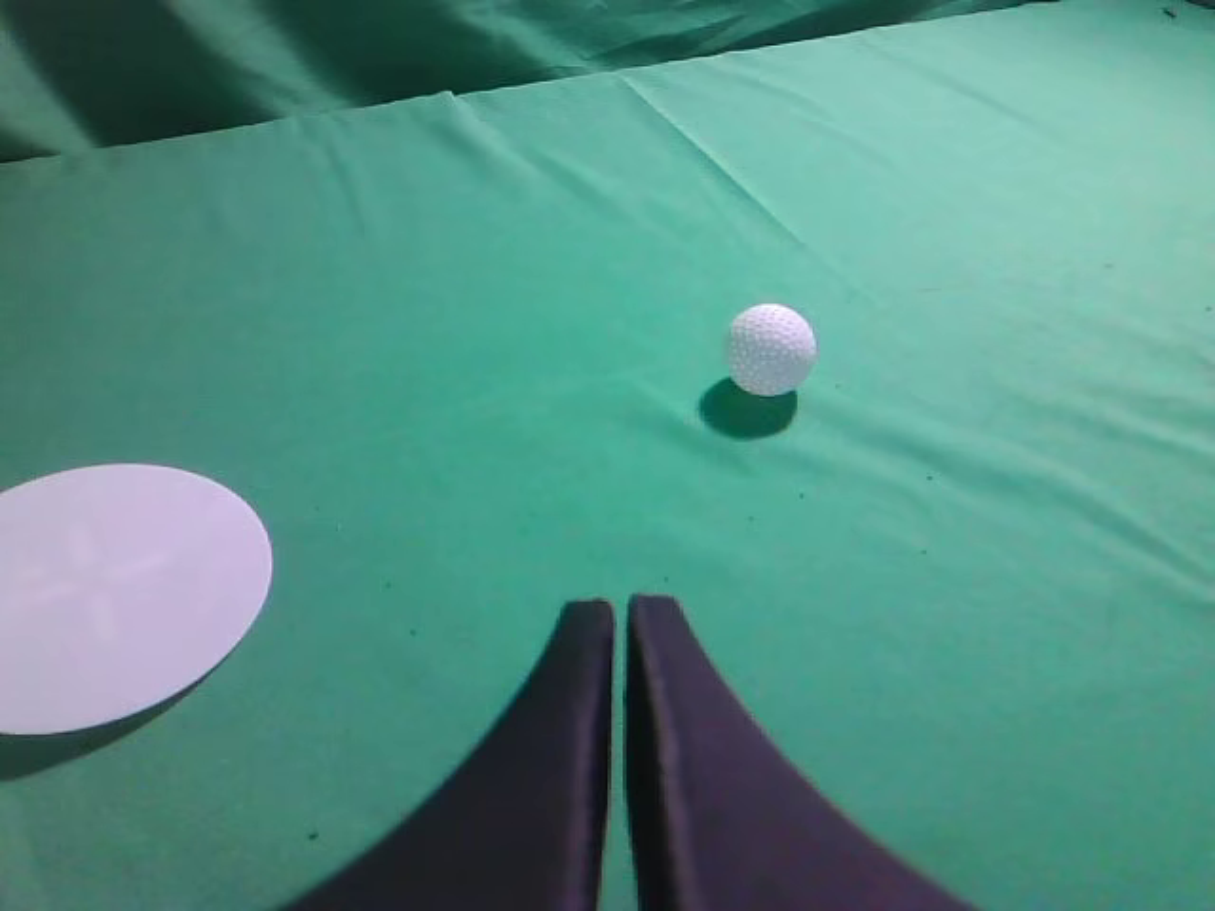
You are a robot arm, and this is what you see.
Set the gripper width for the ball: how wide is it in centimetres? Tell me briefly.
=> Something like 3.7 centimeters.
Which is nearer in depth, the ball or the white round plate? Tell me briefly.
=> The white round plate is closest.
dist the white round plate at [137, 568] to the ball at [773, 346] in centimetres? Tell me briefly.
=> approx 25.9 centimeters
